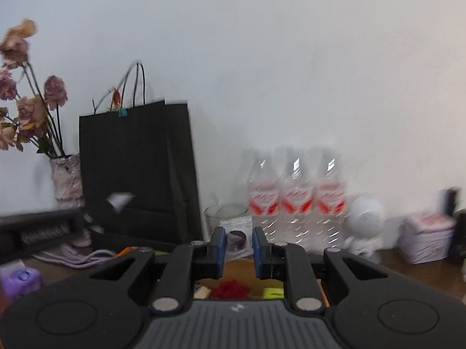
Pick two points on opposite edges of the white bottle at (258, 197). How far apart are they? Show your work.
Real span ≈ 5.8 cm
Opposite edges: (248, 197), (279, 197)
Apparent span = 279 - 248 = 31 px
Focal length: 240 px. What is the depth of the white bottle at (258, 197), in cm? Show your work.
Depth = focal length × real span / apparent span = 240 × 5.8 / 31 = 44.9 cm
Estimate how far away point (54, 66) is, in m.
0.569
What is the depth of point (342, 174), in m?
0.418
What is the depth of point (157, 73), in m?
0.496
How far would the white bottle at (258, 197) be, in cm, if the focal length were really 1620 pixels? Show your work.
Depth = focal length × real span / apparent span = 1620 × 5.8 / 31 = 303.1 cm
